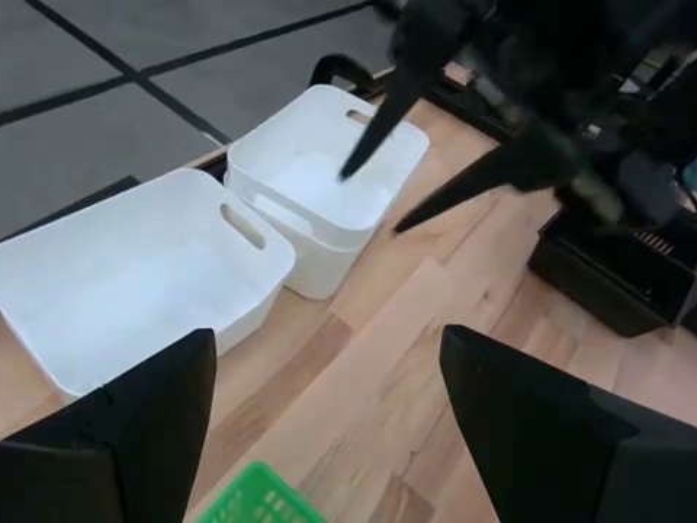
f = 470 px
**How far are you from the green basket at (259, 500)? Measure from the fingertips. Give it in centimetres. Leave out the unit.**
22.3

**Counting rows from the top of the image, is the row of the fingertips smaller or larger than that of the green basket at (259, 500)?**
smaller

